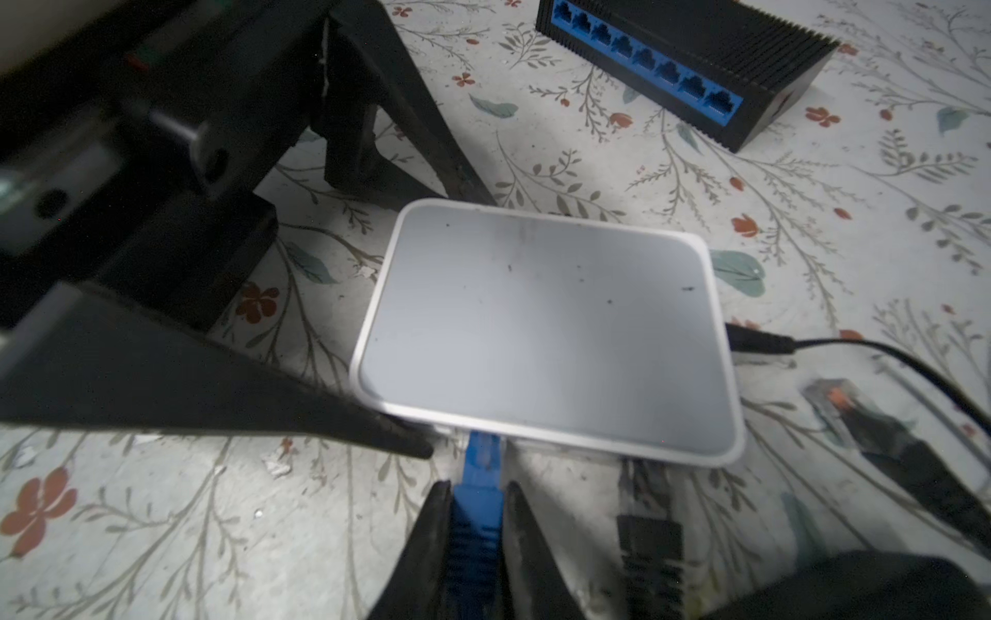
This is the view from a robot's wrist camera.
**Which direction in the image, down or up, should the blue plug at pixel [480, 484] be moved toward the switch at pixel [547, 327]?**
up

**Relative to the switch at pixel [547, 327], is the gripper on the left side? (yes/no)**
Yes.

